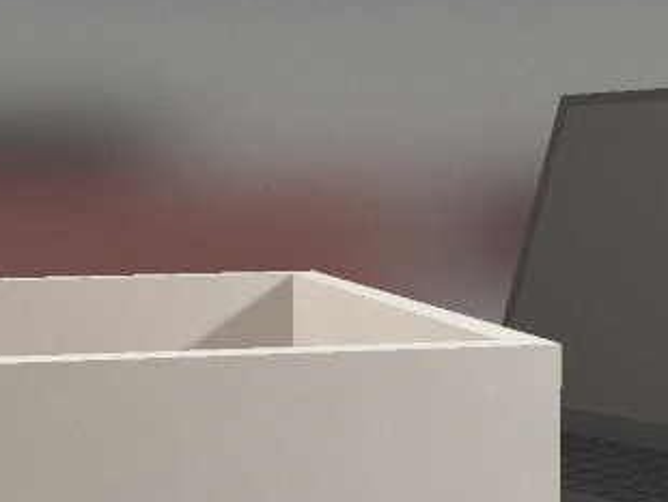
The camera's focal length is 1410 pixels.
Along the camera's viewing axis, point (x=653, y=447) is 798 mm out.
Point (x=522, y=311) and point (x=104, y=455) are 602 mm apart.
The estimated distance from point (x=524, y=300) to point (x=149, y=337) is 354 mm.
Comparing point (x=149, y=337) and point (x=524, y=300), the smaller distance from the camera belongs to point (x=149, y=337).
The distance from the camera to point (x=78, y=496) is 353 mm.
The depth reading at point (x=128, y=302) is 640 mm.
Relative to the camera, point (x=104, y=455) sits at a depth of 354 mm.
